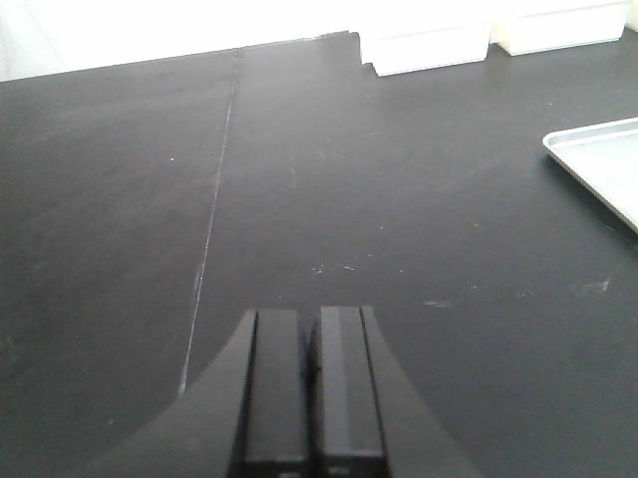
- What's the as-the-crow-flies distance from point (x=151, y=218) to point (x=20, y=159)?
(A) 6.3 centimeters
(B) 22.8 centimeters
(C) 11.9 centimeters
- (B) 22.8 centimeters
- Say the depth of point (x=535, y=61).
(A) 5.7 centimeters
(B) 12.3 centimeters
(C) 56.0 centimeters
(D) 26.2 centimeters
- (C) 56.0 centimeters
- For the log: distance between point (x=613, y=43) and point (x=535, y=61)?
(A) 10.0 centimeters
(B) 5.3 centimeters
- (A) 10.0 centimeters
- How far back from the lens is point (x=599, y=142)?
(A) 74.7 centimeters
(B) 39.9 centimeters
- (B) 39.9 centimeters
